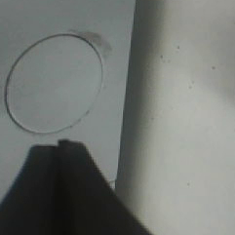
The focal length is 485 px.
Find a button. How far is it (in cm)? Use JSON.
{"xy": [55, 84], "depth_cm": 16.1}
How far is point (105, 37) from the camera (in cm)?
16.4
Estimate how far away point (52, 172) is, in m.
0.099
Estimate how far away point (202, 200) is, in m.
0.170
